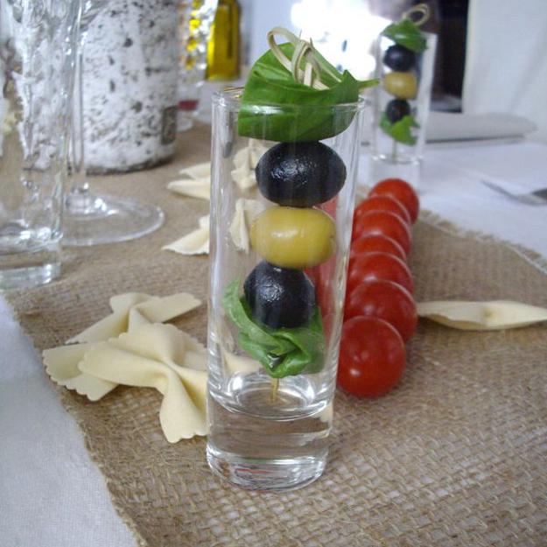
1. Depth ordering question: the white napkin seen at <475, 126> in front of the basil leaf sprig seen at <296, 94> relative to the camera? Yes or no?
no
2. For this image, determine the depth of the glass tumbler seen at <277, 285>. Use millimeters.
That's 309 millimeters.
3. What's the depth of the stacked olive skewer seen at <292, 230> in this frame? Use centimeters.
Roughly 30.4 centimeters.
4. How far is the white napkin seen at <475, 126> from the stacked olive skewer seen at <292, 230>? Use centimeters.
Around 47.4 centimeters, point to point.
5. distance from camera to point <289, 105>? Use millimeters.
Approximately 293 millimeters.
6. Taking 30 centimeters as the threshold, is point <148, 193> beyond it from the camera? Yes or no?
yes
